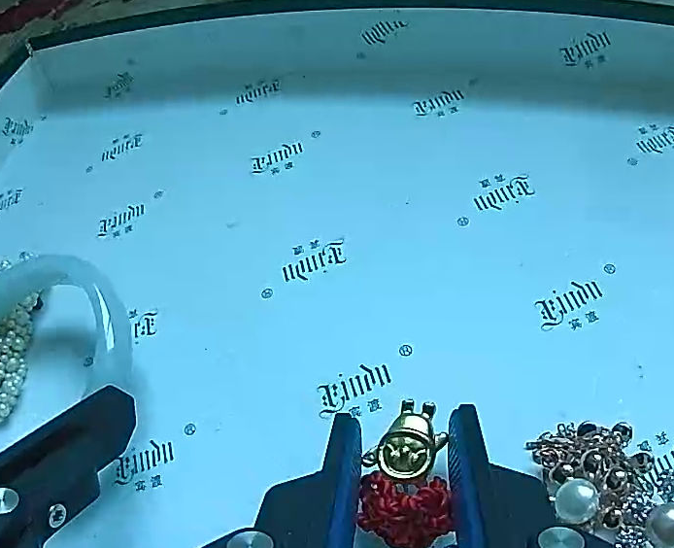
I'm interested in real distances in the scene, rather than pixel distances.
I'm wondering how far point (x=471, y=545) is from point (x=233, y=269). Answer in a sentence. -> The direct distance between point (x=233, y=269) and point (x=471, y=545) works out to 4.6 inches.
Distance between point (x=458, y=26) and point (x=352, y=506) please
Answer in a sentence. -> A string stretched from point (x=458, y=26) to point (x=352, y=506) would measure 6.5 inches.
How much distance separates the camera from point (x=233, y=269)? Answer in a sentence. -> The distance between the lens and point (x=233, y=269) is 7.0 inches.
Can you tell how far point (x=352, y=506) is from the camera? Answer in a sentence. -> From where the picture was taken, point (x=352, y=506) is about 3.7 inches away.
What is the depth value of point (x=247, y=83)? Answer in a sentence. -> The depth of point (x=247, y=83) is 9.1 inches.
